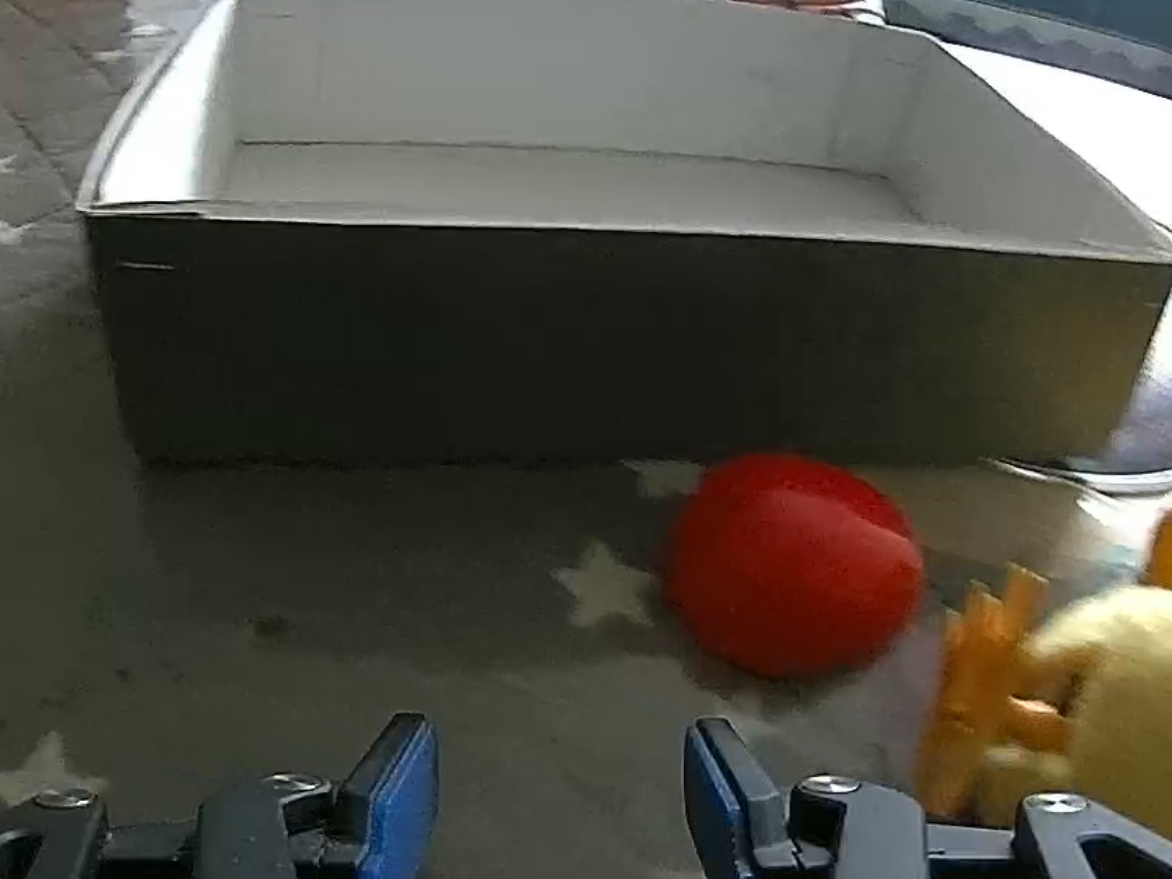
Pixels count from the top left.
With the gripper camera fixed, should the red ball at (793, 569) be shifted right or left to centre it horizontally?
left
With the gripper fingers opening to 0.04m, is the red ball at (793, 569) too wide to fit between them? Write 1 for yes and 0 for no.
1
